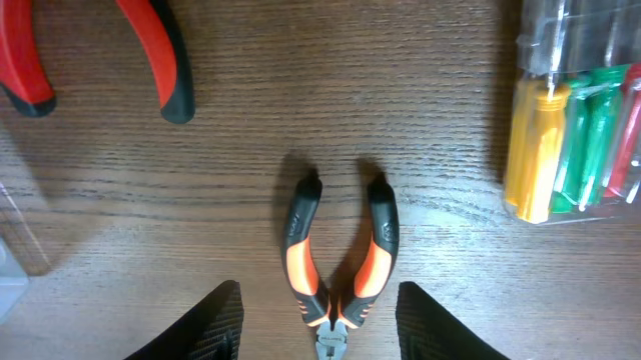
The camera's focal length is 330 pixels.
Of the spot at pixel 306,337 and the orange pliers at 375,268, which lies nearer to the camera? The orange pliers at 375,268
